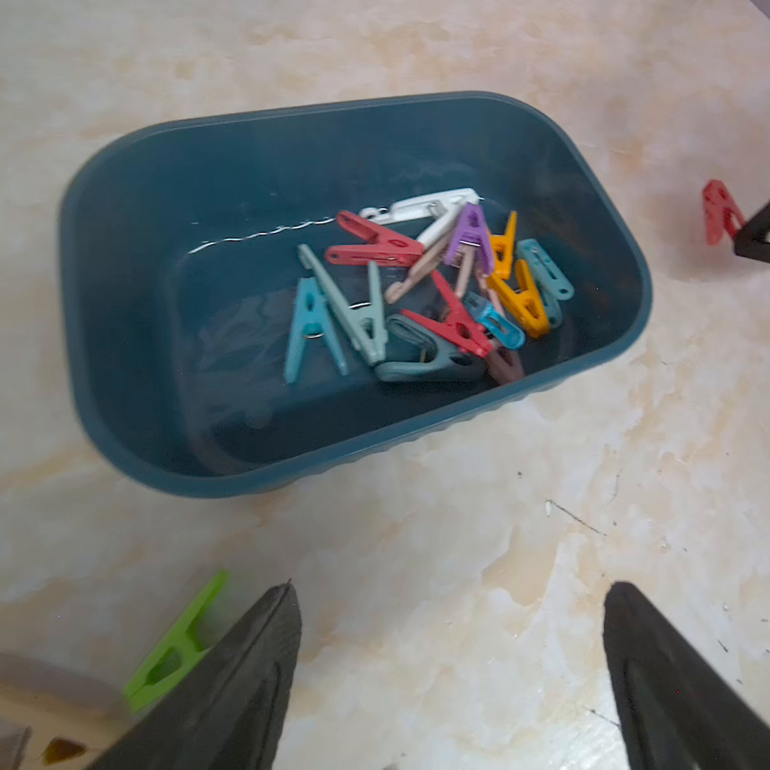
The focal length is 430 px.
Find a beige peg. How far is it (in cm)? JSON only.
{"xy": [37, 710], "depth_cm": 14.9}
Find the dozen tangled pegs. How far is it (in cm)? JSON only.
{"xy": [448, 298], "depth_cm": 23.1}
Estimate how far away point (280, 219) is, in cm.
25.1
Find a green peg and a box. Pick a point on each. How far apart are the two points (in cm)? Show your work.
Green peg: at (177, 642), depth: about 16.5 cm
Box: at (91, 279), depth: about 17.0 cm
Gap across the image: about 13.7 cm
Depth gap = 17.0 - 16.5 = 0.5 cm
Straight-line distance = sqrt(gap across the image^2 + depth gap^2) = sqrt(13.7^2 + 0.5^2) = 13.7 cm
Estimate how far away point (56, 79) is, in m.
0.275
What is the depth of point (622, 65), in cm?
40.8
